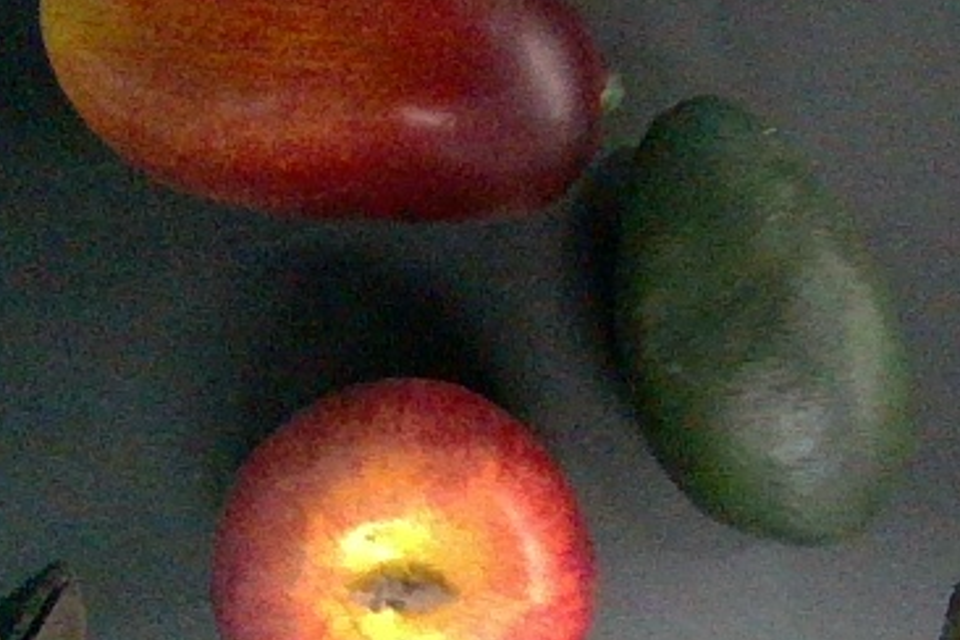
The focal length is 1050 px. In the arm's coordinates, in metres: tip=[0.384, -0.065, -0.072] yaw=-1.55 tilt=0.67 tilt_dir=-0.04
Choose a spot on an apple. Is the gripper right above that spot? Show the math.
Apple: pixel (405, 573)
Where the gripper would land: (445, 573)
Gap right in the image ≈ -0.007 m
Gap up in the image ≈ 0.000 m
Image right, in the arm's axes = (cos(yaw), sin(yaw)) = (cos(-1.55), sin(-1.55)) = (0.021, -1.000)
Image up, in the arm's axes = (-sin(yaw), cos(yaw)) = (1.000, 0.021)
Move = gap right × image right + gap up × image up = -0.007 × (0.021, -1.000) + 0.000 × (1.000, 0.021) = (0.000, 0.007) m
New position = tip + move = (0.384, -0.065) + (0.000, 0.007) = (0.384, -0.058) m
Distance to move = √(0.000² + 0.007²) = 0.007 m
Lined up (within 0.02 m)? 0.007 < 0.02, so yes
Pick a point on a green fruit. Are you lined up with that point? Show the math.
Green fruit: pixel (759, 318)
Where the gripper would land: (445, 573)
Gap right in the image ≈ 0.060 m
Gap up in the image ≈ 0.048 m
Image right, in the arm's axes = (cos(yaw), sin(yaw)) = (cos(-1.55), sin(-1.55)) = (0.021, -1.000)
Image up, in the arm's axes = (-sin(yaw), cos(yaw)) = (1.000, 0.021)
Move = gap right × image right + gap up × image up = 0.060 × (0.021, -1.000) + 0.048 × (1.000, 0.021) = (0.049, -0.059) m
New position = tip + move = (0.384, -0.065) + (0.049, -0.059) = (0.433, -0.124) m
Distance to move = √(0.049² + (-0.059)²) = 0.077 m
Lined up (within 0.02 m)? 0.077 ≥ 0.02, so no
